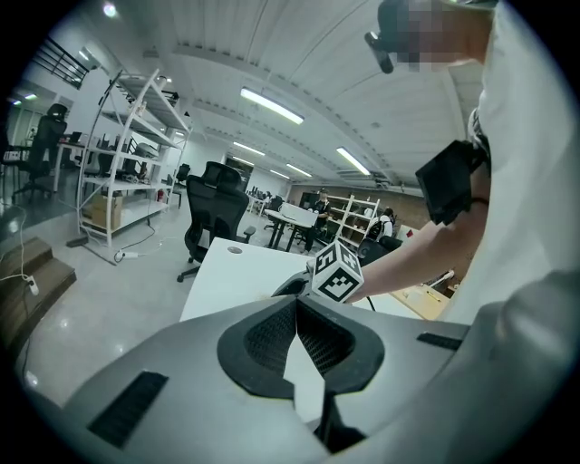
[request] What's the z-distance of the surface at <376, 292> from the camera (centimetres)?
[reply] 22.8 cm
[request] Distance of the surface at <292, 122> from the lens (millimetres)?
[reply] 2798 mm
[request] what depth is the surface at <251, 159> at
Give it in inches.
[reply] 202.1 in
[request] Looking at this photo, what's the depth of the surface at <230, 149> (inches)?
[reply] 189.9 in
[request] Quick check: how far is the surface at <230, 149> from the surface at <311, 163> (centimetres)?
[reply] 331.8 cm
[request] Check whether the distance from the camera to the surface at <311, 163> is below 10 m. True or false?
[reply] True
